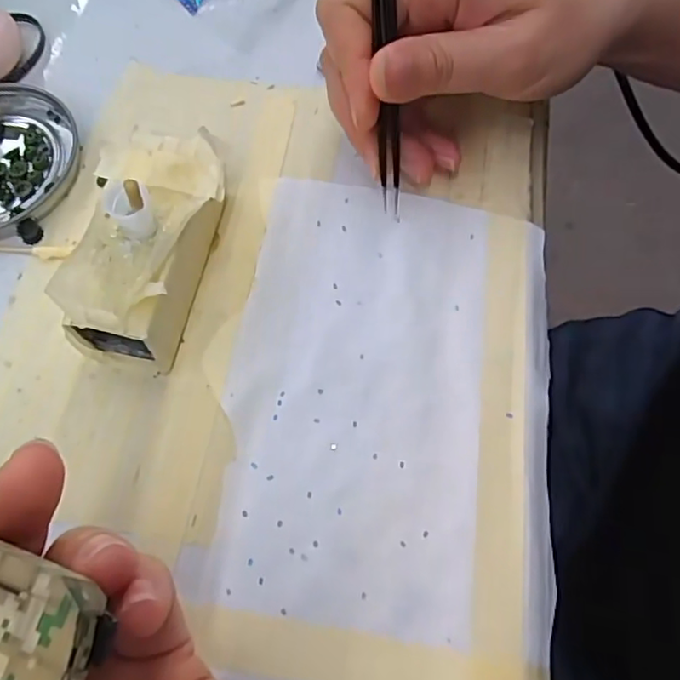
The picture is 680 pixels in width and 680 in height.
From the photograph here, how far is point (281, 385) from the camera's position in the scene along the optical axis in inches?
8.44

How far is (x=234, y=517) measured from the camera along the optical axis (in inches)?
7.86

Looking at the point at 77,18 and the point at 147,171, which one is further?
the point at 77,18

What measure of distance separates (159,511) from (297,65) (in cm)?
19.7

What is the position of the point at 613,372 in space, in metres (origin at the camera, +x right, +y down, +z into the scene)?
(0.158, 0.017, 0.370)

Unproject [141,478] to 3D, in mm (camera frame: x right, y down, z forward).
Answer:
(-66, 46, 204)

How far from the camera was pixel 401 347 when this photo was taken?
220 mm

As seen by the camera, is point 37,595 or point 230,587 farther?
point 230,587

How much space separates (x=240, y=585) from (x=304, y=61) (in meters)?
0.217

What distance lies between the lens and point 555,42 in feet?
0.669

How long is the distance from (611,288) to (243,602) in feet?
3.454

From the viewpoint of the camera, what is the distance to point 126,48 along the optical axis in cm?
27.3

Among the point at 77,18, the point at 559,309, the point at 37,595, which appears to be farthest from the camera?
the point at 559,309

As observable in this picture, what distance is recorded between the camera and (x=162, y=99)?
25.9cm

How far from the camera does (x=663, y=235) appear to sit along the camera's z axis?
107.1 cm

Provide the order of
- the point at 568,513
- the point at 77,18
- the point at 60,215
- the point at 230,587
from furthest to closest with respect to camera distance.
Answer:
the point at 568,513 → the point at 77,18 → the point at 60,215 → the point at 230,587

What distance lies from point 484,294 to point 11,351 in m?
0.176

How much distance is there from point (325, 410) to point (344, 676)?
7.6 centimetres

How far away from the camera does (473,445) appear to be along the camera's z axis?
0.205 m

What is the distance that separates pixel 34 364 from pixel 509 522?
17.0cm

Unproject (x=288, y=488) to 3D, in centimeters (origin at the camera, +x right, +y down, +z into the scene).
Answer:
(-1.7, 4.8, 20.3)

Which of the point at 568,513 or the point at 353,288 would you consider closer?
the point at 353,288

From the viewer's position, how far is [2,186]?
0.242m
